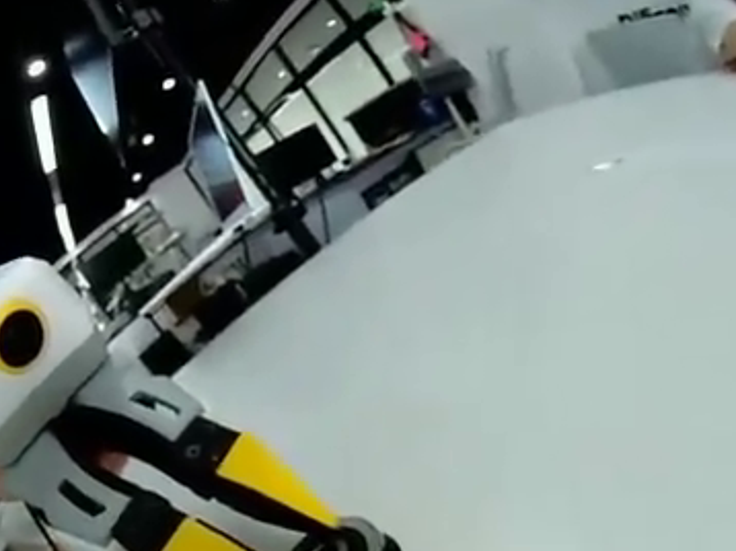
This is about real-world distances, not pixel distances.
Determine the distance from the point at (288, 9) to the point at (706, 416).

It's about 3760 millimetres.

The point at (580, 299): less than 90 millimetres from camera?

no

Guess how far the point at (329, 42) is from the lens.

I'd say 3120 millimetres.

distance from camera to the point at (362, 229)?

Depth: 672 millimetres.

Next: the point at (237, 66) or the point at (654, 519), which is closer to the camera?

The point at (654, 519) is in front.

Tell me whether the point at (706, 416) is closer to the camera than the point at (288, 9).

yes

